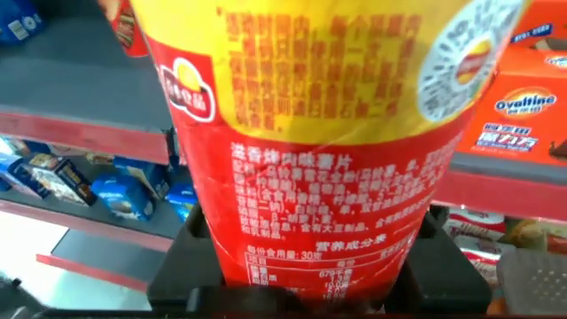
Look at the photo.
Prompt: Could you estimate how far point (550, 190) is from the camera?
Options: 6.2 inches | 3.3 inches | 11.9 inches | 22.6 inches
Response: 11.9 inches

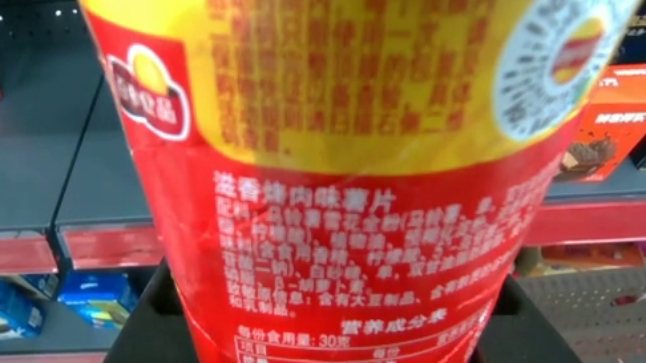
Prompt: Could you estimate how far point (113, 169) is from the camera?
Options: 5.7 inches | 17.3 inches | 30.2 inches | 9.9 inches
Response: 17.3 inches

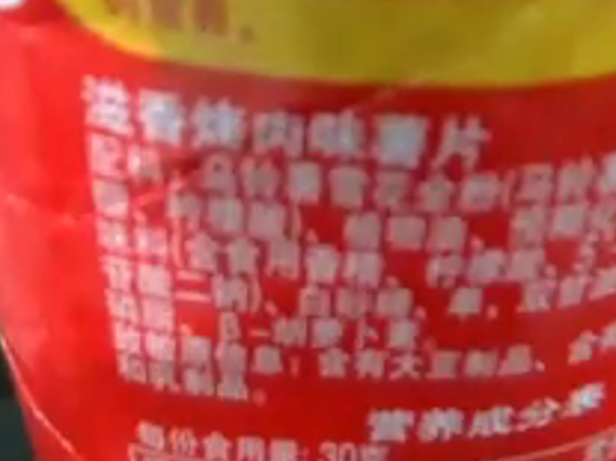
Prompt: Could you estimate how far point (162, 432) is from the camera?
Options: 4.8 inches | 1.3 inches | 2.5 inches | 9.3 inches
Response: 2.5 inches

